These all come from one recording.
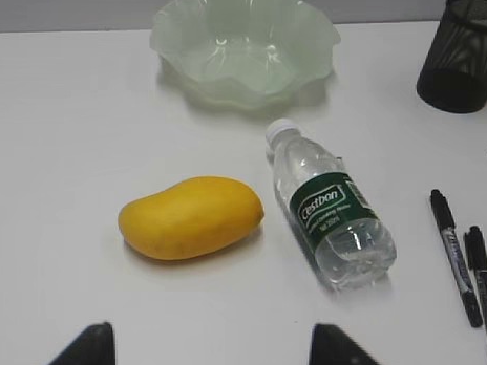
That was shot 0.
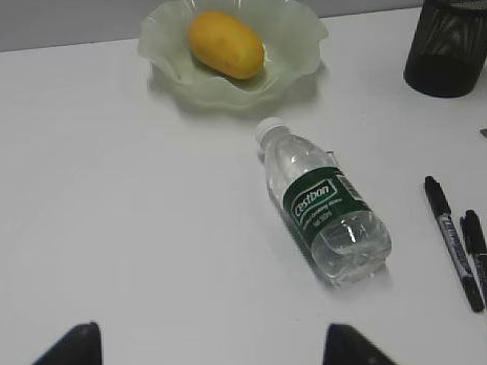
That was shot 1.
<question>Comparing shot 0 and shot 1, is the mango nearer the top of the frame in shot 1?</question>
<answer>Yes.</answer>
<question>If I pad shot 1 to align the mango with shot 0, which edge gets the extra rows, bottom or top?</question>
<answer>Top.</answer>
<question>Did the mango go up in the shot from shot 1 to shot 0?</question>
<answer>No.</answer>
